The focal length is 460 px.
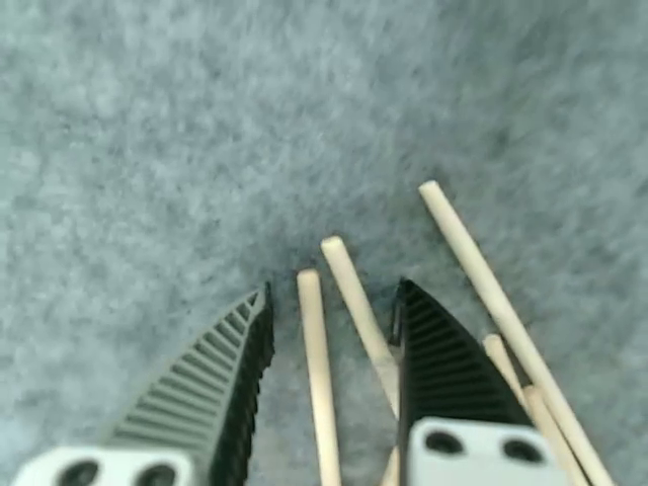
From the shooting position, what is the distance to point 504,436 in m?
0.075

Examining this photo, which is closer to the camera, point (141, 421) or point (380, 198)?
point (141, 421)

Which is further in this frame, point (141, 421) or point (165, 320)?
point (165, 320)

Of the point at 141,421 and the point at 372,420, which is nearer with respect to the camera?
the point at 141,421

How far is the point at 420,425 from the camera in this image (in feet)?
0.249

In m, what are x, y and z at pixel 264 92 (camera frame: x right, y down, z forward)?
(-0.011, -0.033, 0.104)

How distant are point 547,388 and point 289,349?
0.236ft

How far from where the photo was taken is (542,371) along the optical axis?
0.414 ft

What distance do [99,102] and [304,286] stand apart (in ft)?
0.204

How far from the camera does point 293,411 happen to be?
12.7 cm

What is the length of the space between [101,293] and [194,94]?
0.053 metres

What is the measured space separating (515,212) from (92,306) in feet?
0.359

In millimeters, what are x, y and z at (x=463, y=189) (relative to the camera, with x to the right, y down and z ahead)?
(37, -12, 115)

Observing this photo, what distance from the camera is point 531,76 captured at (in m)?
0.109

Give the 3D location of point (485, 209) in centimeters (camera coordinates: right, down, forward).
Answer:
(4.4, -0.8, 11.8)

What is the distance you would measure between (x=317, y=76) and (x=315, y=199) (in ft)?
0.093

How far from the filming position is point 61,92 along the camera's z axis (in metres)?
0.100

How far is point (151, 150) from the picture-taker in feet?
0.346

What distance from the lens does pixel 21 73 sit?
0.099 m

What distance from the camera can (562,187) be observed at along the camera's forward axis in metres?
0.119

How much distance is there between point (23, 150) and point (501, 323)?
0.124 m
